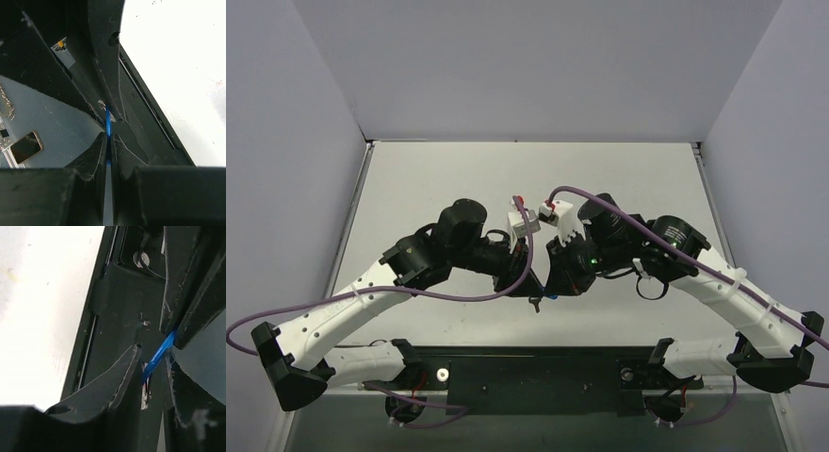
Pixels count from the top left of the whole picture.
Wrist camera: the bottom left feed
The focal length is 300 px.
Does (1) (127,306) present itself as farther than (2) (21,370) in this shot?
Yes

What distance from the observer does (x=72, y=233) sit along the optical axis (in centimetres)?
44.7

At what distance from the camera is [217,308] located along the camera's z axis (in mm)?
98

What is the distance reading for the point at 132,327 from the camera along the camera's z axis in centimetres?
46.4

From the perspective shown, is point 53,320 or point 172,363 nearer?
point 172,363

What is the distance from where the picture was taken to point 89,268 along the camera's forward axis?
17.70 inches

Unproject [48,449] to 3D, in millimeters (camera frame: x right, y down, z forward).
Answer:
(-9, 15, 44)

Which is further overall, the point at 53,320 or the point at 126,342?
the point at 126,342

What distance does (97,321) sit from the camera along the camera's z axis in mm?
444

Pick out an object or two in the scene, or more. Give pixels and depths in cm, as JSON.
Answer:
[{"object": "blue tag", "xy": [160, 352], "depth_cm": 13.7}]

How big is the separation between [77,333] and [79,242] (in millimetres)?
138

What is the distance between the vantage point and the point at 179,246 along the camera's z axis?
0.09 metres

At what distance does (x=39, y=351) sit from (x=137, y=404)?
0.29m

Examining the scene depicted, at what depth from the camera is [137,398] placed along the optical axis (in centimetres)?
13.1

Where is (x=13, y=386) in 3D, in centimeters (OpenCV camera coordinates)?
(-12.0, 5.7, 39.0)

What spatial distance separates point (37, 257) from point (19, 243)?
1.14 inches

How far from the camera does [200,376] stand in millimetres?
502

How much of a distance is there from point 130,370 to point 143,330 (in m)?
0.36
